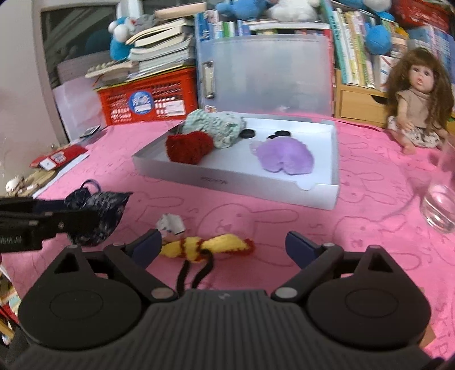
[INFO] the purple plush located at (285,153) maximum length: 8.0 cm
